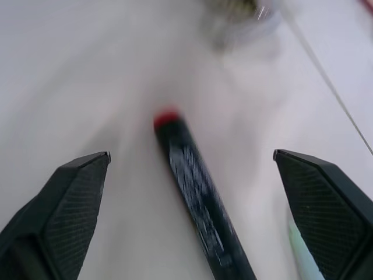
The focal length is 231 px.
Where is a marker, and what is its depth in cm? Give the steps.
Position in the image: (192, 198)
Edge pixels: (186, 206), (217, 193)
Size in the image = √((217 − 186)² + (206 − 193)²) = 34 px
Actual size ≈ 2.1 cm
Distance = focal length × actual size / size in the image = 231 × 2.1 / 34 = 14.3 cm
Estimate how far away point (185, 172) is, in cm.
13.8
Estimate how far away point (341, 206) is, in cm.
6.2
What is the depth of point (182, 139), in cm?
14.3
